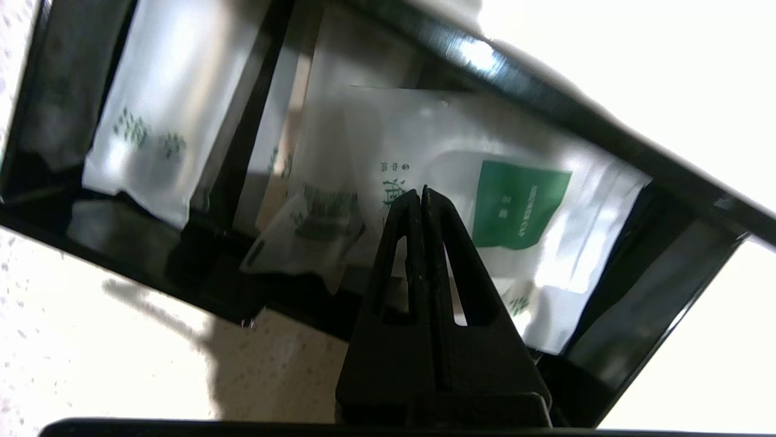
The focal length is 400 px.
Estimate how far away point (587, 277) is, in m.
0.150
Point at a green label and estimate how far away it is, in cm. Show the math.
Pixel: (521, 203)
Endpoints: (512, 249), (526, 167)
Size in the image = sqrt((526 - 512)**2 + (249 - 167)**2) = 83 px
Real size ~ 2.9 cm
Distance = focal length * real size / size in the image = 400 * 2.9 / 83 = 14.0 cm
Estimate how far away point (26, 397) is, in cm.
19.0
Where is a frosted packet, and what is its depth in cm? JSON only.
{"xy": [309, 224], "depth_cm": 13.9}
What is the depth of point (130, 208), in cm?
13.8
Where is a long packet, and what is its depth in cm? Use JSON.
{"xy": [157, 109], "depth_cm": 12.7}
